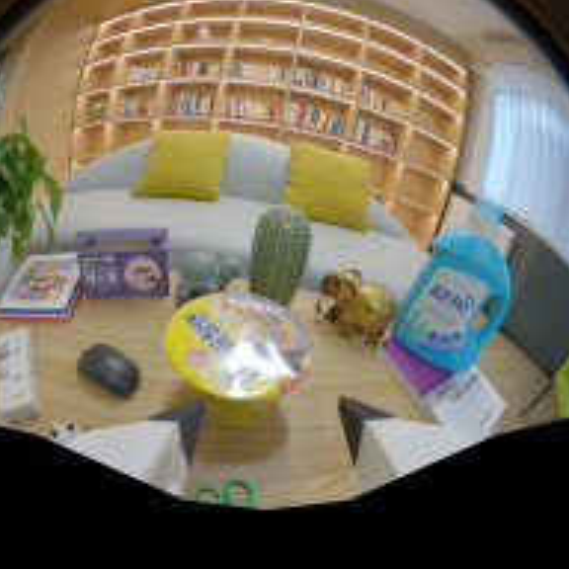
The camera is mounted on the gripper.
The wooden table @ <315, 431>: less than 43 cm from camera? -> yes
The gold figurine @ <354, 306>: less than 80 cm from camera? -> yes
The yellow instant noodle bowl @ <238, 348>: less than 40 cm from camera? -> yes
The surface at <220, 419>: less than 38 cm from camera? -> yes
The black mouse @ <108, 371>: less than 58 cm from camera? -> yes
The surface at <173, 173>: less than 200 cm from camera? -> yes
